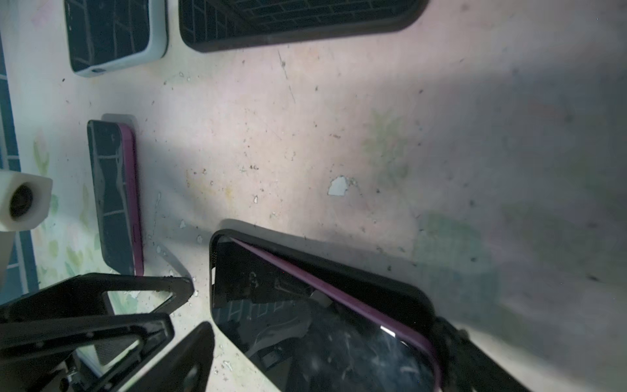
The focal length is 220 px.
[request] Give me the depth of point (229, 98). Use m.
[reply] 0.148
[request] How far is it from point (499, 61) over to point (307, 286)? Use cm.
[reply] 12.9
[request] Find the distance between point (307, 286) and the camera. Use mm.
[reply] 125
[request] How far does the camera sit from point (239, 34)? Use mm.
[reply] 128
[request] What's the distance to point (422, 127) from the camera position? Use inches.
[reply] 4.0
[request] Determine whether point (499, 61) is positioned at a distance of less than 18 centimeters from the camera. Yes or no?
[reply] yes
